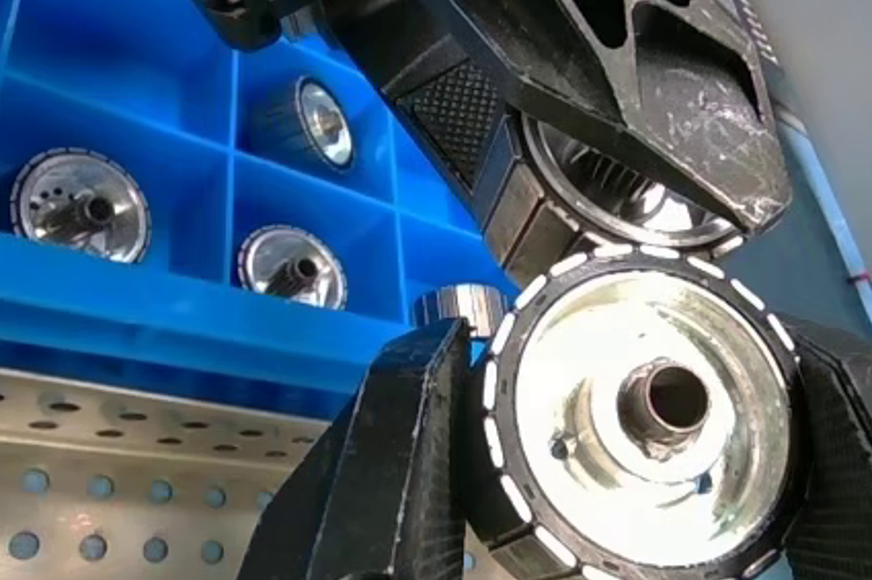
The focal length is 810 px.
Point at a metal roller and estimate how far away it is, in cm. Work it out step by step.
Pixel: (632, 447)
Edges: (474, 424), (795, 424)
Size in the image = 795 - 474 = 321 px
Actual size ~ 3.2 cm
Depth = focal length * actual size / size in the image = 810 * 3.2 / 321 = 8.1 cm
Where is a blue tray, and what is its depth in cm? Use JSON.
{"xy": [3, 83], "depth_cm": 18.5}
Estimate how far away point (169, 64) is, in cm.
24.9
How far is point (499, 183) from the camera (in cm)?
10.2
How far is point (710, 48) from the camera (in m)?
0.081
